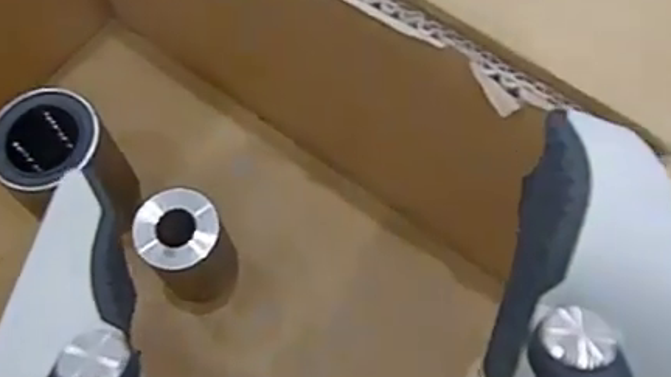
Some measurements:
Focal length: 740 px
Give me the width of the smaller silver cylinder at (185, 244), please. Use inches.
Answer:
roughly 1.4 inches
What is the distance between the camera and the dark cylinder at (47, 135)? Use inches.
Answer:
It's roughly 13.5 inches from the lens.
